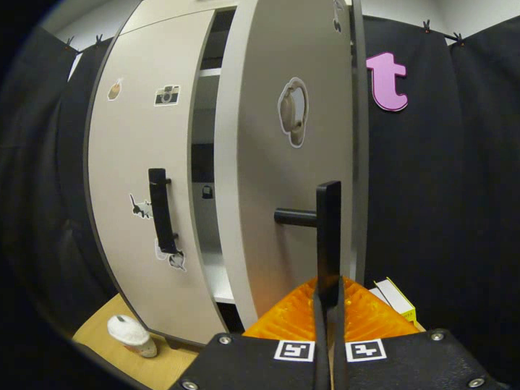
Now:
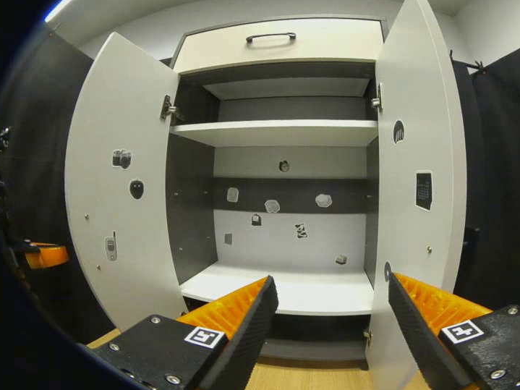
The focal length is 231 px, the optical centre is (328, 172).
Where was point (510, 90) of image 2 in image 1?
[491, 61]
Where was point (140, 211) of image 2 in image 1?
moved
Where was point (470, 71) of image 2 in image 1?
[448, 41]
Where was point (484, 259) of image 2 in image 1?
[462, 238]
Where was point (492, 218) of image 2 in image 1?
[471, 194]
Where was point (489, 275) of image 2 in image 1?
[469, 255]
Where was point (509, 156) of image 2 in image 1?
[489, 129]
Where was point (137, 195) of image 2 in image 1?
moved
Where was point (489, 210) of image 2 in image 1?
[467, 186]
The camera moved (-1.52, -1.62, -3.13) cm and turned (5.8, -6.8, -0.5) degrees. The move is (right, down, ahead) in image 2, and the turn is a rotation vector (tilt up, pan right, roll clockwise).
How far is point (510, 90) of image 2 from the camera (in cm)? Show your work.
In image 1: (491, 61)
Lens distortion: too large to triangulate
Depth ≈ 29.6 cm
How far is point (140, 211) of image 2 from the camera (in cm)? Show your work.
In image 1: it moved, so can't triangulate
Depth ≈ 13.1 cm
